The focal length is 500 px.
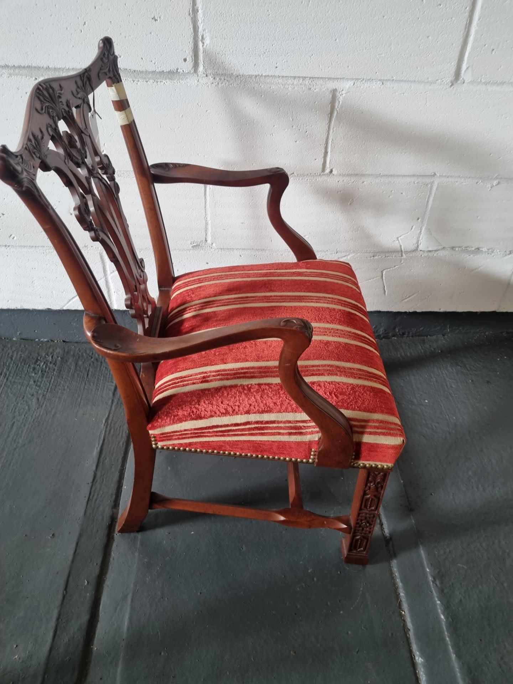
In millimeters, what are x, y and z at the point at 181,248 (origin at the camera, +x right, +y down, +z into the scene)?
(-241, -303, 1609)

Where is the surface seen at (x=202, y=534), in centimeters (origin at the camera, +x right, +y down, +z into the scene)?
(-14, 50, 130)

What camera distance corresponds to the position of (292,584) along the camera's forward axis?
121cm

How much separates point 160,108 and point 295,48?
379 mm

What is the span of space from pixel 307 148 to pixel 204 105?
308 mm

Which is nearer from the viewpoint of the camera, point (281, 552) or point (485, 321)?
point (281, 552)

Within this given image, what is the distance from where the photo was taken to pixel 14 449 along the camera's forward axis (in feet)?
4.84

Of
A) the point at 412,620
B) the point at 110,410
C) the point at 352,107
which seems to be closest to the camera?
the point at 412,620

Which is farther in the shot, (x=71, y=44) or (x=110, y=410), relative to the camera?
(x=110, y=410)

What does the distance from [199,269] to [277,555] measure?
0.89 metres

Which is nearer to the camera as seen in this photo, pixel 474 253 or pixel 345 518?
pixel 345 518

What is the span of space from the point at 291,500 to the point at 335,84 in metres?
1.08

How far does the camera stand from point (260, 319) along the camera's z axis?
1.03m

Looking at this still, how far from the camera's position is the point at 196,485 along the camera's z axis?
141 cm

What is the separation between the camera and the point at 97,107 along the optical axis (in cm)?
135

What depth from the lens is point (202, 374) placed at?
1.00 m

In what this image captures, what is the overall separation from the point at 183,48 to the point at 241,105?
0.64ft

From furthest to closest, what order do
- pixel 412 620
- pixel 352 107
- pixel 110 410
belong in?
1. pixel 110 410
2. pixel 352 107
3. pixel 412 620

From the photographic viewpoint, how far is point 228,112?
4.41 feet

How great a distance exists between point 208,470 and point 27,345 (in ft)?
2.87

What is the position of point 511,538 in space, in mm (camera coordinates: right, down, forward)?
(660, 510, 1294)

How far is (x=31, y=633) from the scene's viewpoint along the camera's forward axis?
1.11 metres

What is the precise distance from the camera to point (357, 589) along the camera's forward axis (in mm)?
1195
